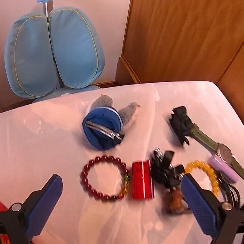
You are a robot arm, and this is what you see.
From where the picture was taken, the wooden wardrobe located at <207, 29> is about 13 inches away.
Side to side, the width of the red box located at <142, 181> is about 1 inch.
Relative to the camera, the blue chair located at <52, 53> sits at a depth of 20 inches.
